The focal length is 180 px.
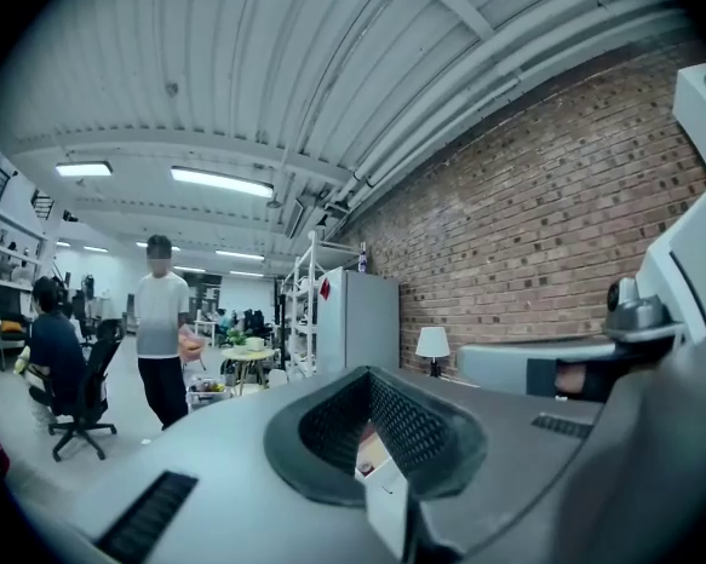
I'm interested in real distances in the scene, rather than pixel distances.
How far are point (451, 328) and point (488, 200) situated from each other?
86.5 cm

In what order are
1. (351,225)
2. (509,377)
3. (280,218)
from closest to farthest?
(509,377), (351,225), (280,218)

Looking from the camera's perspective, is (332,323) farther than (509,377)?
Yes

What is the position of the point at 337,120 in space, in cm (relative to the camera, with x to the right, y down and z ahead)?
(-17.4, -152.4, 139.0)

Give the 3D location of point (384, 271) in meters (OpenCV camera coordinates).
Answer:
(0.315, -0.103, 1.817)

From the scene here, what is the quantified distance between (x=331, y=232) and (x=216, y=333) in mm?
4342

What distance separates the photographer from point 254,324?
511.8 centimetres

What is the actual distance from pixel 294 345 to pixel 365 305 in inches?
64.70

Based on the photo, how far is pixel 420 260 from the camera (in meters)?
1.398

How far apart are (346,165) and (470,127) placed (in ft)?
4.656

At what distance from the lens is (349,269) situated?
7.795 feet

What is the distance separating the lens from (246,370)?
246.6 cm

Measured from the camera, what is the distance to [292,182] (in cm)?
230.0

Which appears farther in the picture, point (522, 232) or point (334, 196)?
point (334, 196)

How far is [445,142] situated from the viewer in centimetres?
117.9

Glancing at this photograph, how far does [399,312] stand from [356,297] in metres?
0.489

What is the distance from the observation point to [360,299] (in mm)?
1320

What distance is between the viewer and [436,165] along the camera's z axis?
128.1 centimetres

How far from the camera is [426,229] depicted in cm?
136.3

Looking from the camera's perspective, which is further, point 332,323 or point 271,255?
point 271,255

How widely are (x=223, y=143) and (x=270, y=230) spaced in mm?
2041

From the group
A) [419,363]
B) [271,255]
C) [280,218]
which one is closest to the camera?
[419,363]

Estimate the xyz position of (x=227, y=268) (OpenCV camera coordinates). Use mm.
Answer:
(-3215, -334, 4227)
